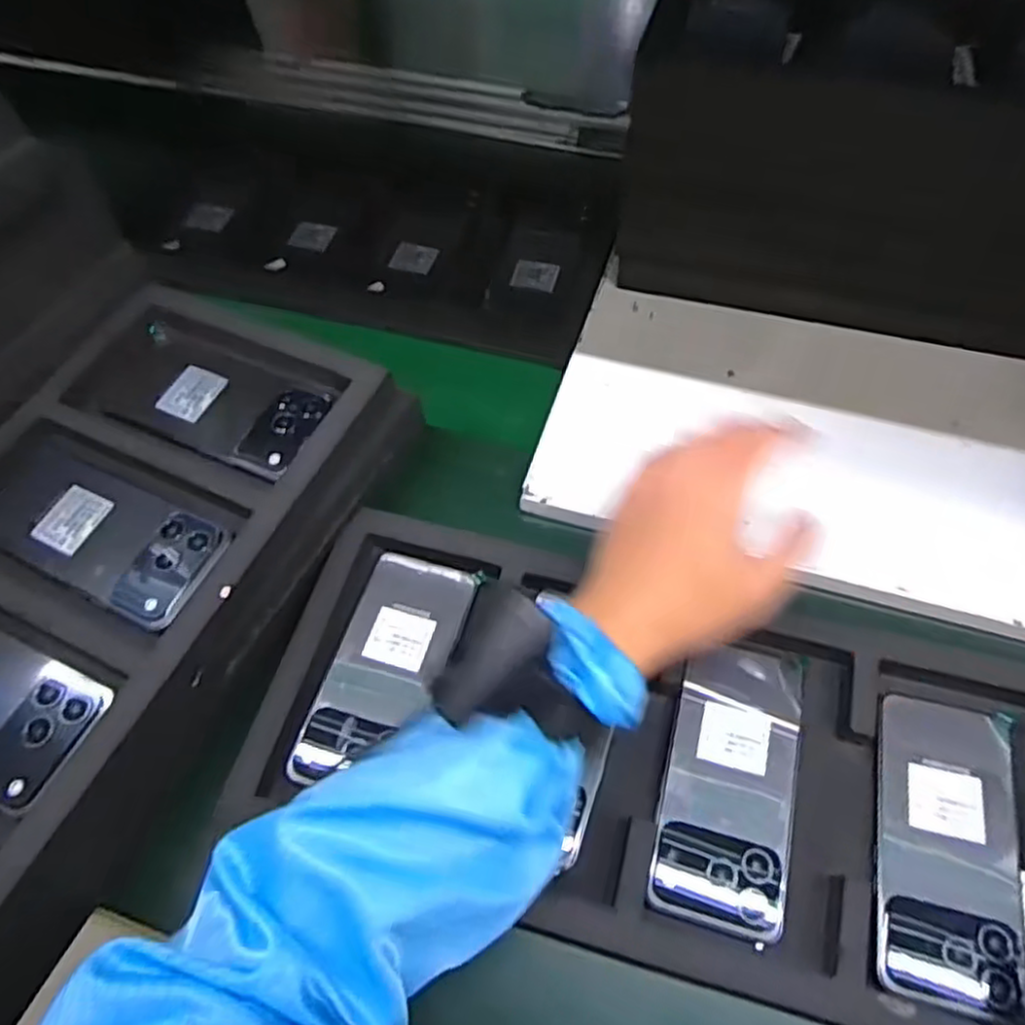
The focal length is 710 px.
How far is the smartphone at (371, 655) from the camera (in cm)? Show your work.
Edge pixels: (415, 557), (310, 785)
Actual size across the line of sight ~ 16.5 cm
Size in pixels = sqrt((415 - 310)**2 + (785 - 557)**2) = 251 px
Depth = focal length * actual size / size in pixels = 710 * 16.5 / 251 = 46.7 cm
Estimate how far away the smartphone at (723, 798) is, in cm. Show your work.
Edge pixels: (744, 649), (712, 928)
Actual size across the line of sight ~ 17.0 cm
Size in pixels = sqrt((744 - 712)**2 + (928 - 649)**2) = 281 px
Depth = focal length * actual size / size in pixels = 710 * 17.0 / 281 = 43.0 cm
